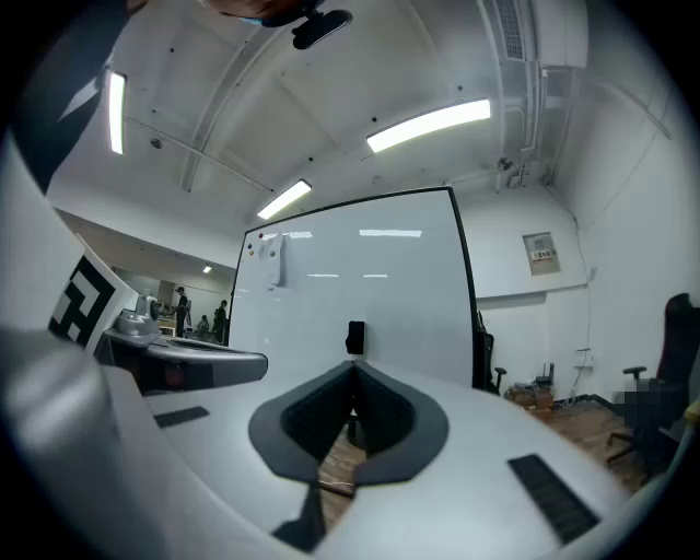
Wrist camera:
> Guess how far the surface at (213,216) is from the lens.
274.6 cm.
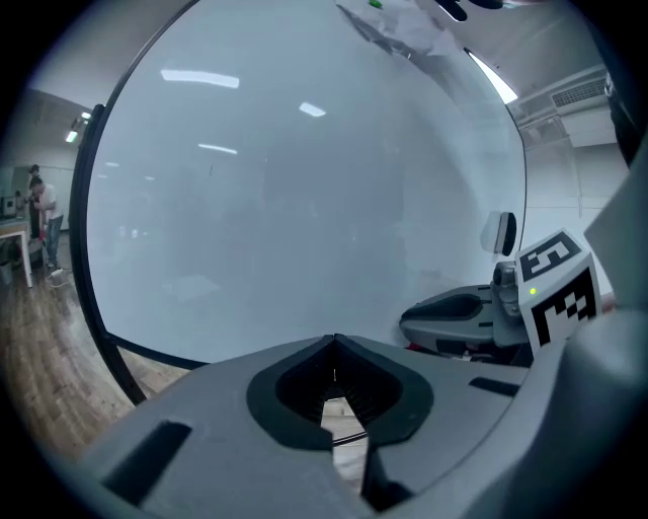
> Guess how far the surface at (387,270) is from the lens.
19.0 cm.
